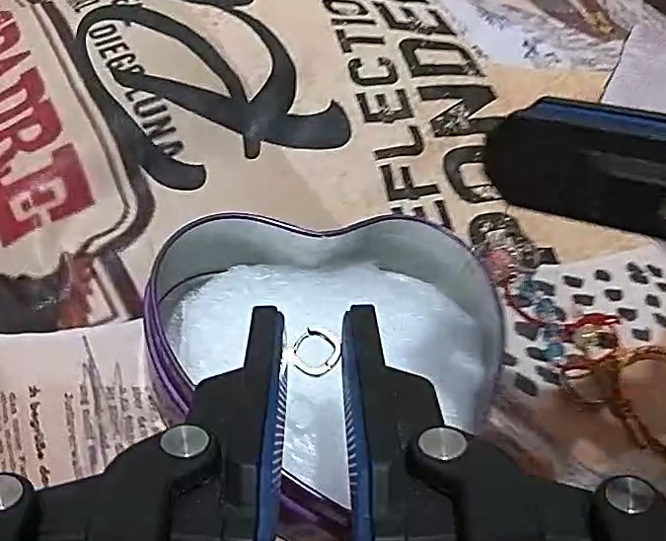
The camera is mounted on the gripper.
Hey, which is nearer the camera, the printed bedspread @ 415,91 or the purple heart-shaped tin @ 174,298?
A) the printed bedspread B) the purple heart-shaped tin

B

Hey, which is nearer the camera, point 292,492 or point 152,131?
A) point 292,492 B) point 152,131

A

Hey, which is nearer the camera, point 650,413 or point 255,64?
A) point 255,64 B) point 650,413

B

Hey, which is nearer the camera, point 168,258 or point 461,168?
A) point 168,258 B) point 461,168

A

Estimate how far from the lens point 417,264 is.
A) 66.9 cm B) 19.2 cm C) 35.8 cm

B

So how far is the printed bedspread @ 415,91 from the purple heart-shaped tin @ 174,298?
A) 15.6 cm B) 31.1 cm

A

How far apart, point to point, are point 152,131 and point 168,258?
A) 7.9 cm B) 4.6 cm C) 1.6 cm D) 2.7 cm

A

